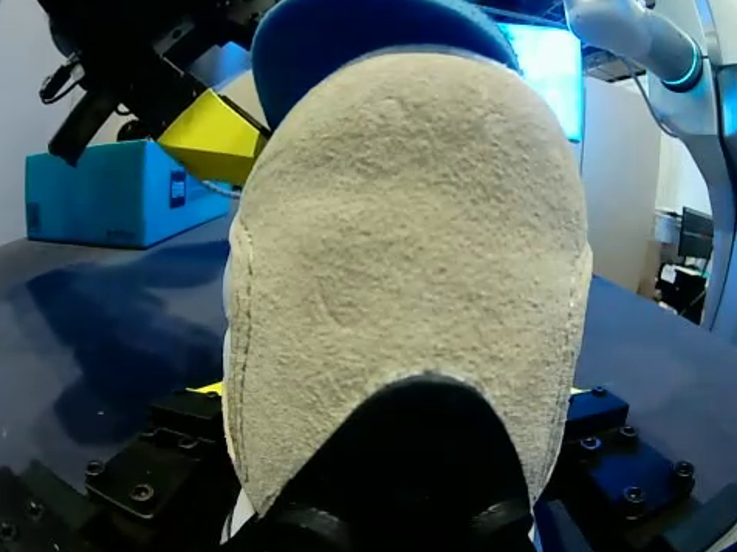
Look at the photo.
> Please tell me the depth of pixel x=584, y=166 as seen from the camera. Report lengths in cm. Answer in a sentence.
The scene depth at pixel x=584, y=166 is 194.0 cm.
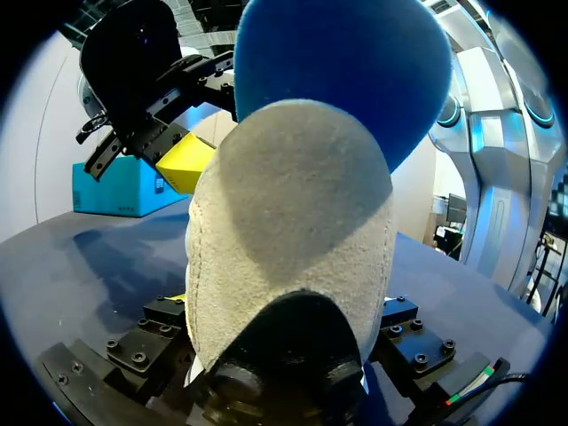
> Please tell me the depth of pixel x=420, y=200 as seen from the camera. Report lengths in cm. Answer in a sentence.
The scene depth at pixel x=420, y=200 is 213.3 cm.
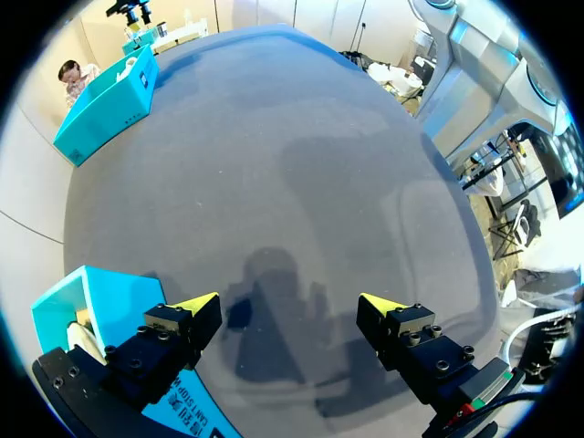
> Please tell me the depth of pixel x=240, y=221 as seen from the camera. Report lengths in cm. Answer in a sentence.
The scene depth at pixel x=240, y=221 is 26.6 cm.
